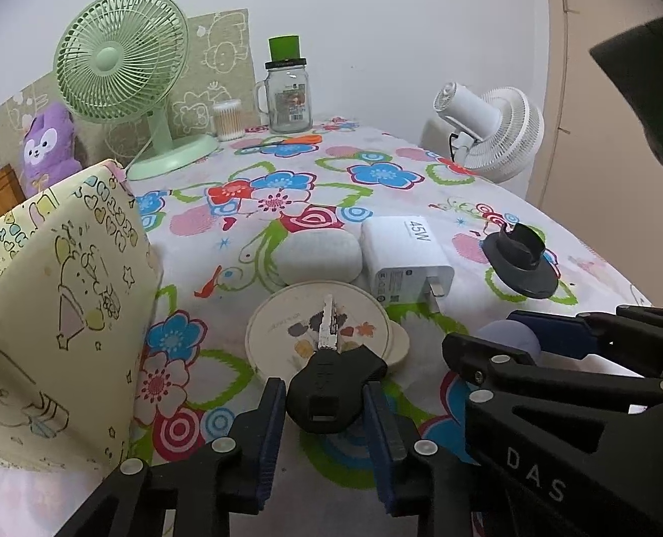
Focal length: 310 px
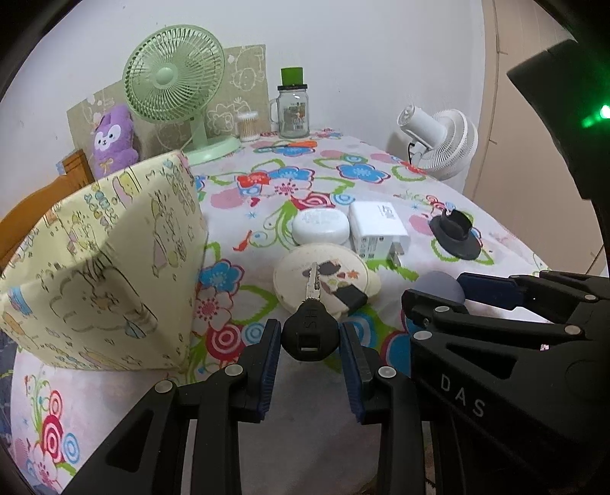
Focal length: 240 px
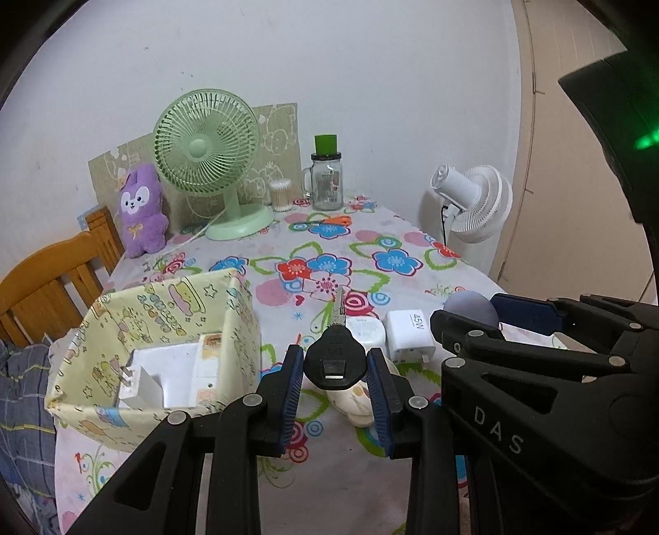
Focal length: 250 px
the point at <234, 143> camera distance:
367 mm.
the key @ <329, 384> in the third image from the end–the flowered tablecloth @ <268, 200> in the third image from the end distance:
215 mm.
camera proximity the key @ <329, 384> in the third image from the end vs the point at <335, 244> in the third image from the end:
The key @ <329, 384> in the third image from the end.
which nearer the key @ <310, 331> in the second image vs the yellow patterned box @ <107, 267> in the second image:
The yellow patterned box.
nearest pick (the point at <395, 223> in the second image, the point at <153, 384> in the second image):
The point at <153, 384> in the second image.
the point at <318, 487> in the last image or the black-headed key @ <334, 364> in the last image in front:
The black-headed key @ <334, 364> in the last image.
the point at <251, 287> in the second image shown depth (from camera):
181 mm.
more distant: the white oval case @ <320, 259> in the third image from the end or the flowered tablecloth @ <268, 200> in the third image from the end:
The flowered tablecloth.
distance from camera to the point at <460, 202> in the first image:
278 mm.
